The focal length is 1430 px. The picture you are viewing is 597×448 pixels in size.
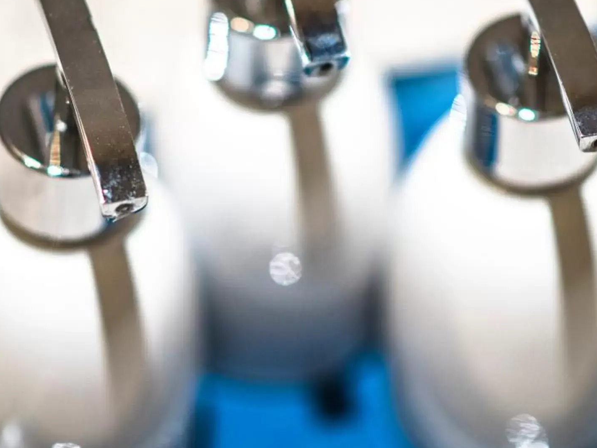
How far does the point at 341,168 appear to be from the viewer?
1.34 feet

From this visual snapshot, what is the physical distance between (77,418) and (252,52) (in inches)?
4.3

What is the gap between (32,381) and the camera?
1.26 ft

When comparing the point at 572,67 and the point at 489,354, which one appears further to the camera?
the point at 489,354

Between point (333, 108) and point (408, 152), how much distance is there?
0.13 meters

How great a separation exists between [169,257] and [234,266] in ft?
0.13

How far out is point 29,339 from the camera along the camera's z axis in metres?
0.38

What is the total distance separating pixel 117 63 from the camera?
61cm

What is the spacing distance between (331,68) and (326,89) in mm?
50

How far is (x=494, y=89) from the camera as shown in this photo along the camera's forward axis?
1.19 ft

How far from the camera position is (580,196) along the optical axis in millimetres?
379

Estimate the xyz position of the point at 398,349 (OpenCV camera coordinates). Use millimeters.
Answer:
(31, 38, 440)

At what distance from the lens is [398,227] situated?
16.4 inches

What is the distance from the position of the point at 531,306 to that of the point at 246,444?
0.41 feet

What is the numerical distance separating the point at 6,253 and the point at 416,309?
119 millimetres

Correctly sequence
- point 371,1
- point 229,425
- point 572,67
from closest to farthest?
point 572,67, point 229,425, point 371,1

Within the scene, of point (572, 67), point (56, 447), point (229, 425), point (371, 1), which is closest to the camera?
point (572, 67)

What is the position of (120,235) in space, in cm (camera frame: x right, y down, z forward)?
(-5, 0, 37)

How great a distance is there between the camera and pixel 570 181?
14.9 inches

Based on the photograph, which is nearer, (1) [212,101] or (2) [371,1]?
(1) [212,101]

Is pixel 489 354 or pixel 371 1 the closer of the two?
pixel 489 354

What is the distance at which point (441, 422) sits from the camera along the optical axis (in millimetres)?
440

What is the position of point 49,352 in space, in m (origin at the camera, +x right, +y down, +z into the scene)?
(-0.07, 0.03, 0.38)
